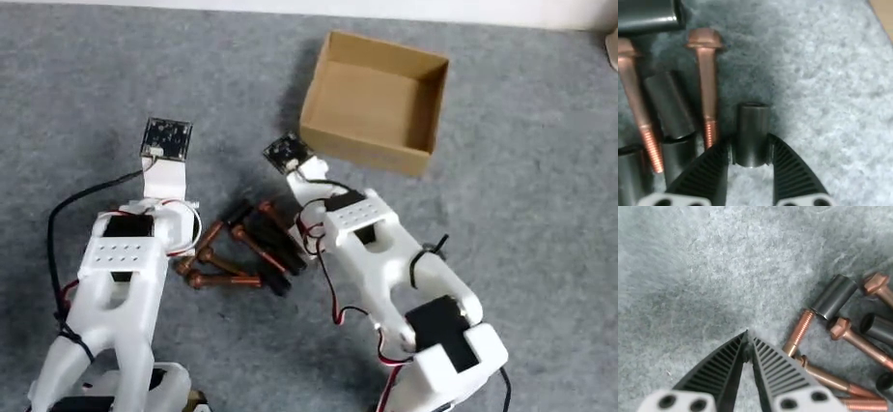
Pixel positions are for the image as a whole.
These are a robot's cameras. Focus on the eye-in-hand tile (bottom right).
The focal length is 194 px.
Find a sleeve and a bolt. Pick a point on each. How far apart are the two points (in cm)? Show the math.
Sleeve: at (834, 296), depth: about 14.1 cm
Bolt: at (798, 332), depth: about 14.9 cm
Offset in the image plane: about 3.7 cm
Depth offset = 14.9 - 14.1 = 0.8 cm
Distance = sqrt(offset in the image plane^2 + depth offset^2) = sqrt(3.7^2 + 0.8^2) = 3.8 cm
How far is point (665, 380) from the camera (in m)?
0.17
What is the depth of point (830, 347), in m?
0.15
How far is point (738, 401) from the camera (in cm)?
16.0
